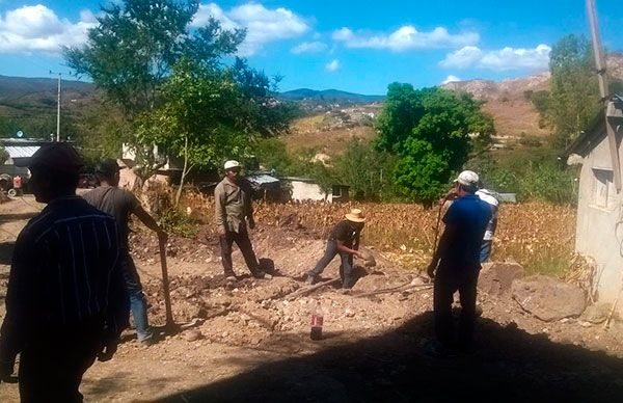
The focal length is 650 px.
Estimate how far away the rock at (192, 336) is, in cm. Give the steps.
Edge pixels: (183, 337), (202, 333)
Actual size ≈ 20.9 cm
Size in the image = √((202 - 183)² + (337 - 333)²) = 19 px
Distance = focal length · actual size / size in the image = 650 · 20.9 / 19 = 715.0 cm
